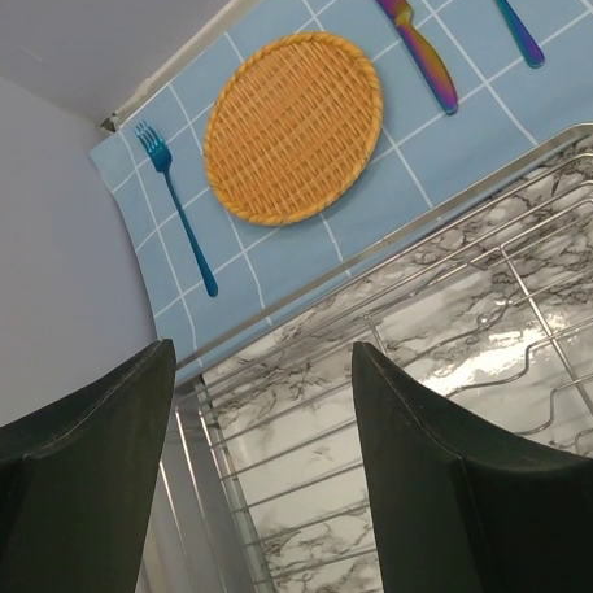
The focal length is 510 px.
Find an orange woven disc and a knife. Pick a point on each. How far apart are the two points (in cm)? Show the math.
Orange woven disc: pixel (296, 116), depth ≈ 46.3 cm
Knife: pixel (402, 17), depth ≈ 43.0 cm
Gap across the image ≈ 11.6 cm
Depth gap = 46.3 − 43.0 = 3.3 cm
Distance = √(gap across the image² + depth gap²) = √(11.6² + 3.3²) = 12.1 cm
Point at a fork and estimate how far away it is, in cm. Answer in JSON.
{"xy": [155, 144], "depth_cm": 55.1}
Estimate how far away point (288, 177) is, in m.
0.455
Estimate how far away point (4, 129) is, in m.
0.492
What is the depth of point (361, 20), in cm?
45.4
